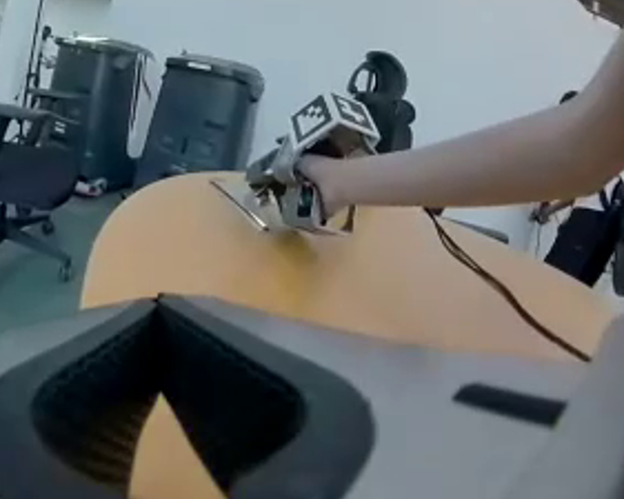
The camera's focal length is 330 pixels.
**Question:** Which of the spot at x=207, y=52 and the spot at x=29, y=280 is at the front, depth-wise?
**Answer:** the spot at x=29, y=280

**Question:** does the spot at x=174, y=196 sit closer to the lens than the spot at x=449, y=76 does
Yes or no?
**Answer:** yes

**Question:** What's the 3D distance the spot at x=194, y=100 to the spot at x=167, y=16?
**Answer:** 3.7 feet

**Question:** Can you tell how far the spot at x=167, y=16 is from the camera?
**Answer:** 6.6 feet

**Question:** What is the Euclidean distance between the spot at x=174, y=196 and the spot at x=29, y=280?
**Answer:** 3.5 feet

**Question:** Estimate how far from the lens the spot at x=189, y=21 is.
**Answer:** 6.7 feet

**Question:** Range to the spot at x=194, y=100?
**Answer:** 5.4 feet

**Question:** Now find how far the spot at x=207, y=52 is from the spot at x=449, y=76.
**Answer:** 5.8 feet

